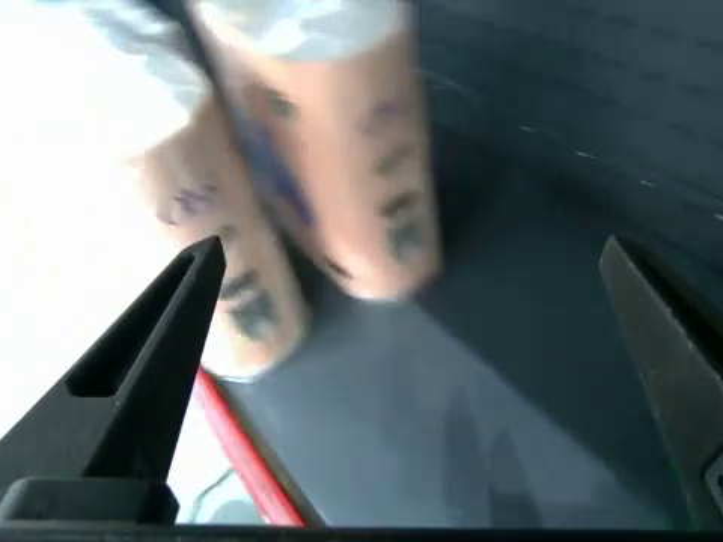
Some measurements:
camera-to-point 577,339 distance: 30.6 cm.
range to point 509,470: 26.6 cm.
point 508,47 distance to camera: 36.2 cm.
